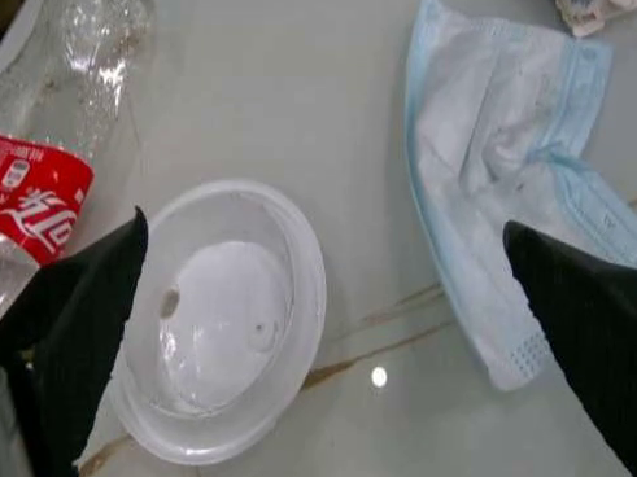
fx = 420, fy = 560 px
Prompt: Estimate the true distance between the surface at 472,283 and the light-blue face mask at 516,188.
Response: 46 mm.

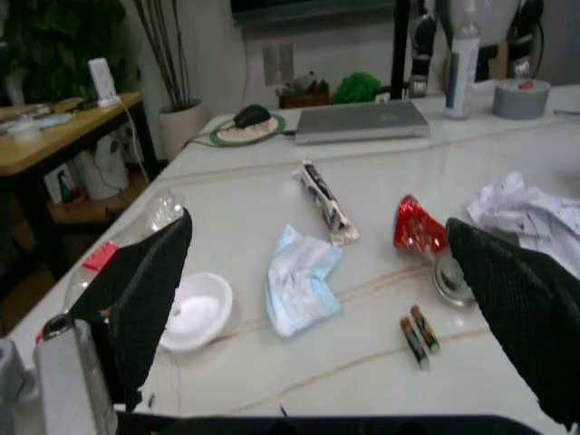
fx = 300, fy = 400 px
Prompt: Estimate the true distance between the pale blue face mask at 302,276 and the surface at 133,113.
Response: 1537 mm.

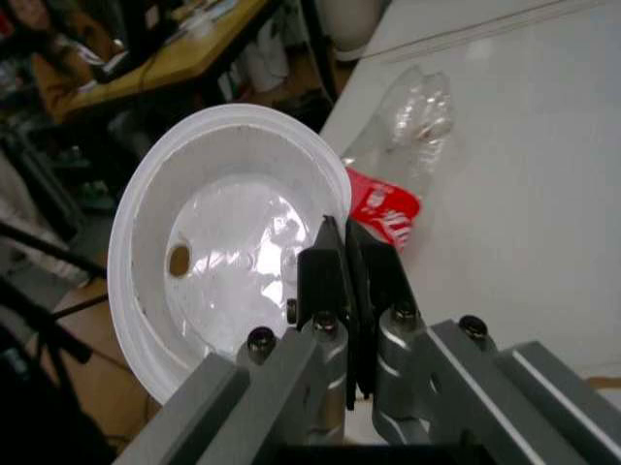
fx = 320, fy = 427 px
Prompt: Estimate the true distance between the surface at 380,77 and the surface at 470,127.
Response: 159 mm.

